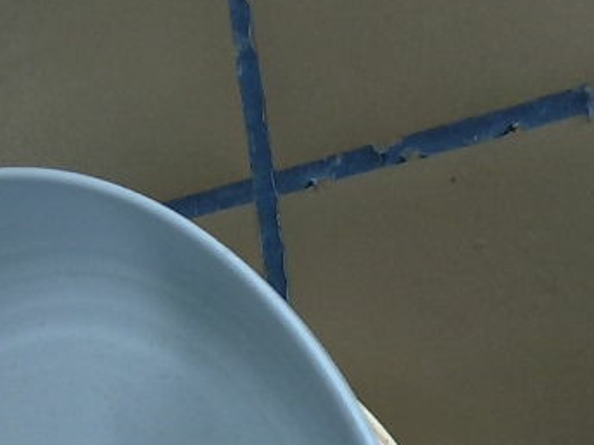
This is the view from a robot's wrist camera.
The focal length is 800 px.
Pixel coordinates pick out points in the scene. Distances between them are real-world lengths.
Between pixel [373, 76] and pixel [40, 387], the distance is 0.171m.
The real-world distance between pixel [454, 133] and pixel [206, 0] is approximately 0.129m.
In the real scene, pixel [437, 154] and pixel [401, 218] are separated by 0.027m, point to point.
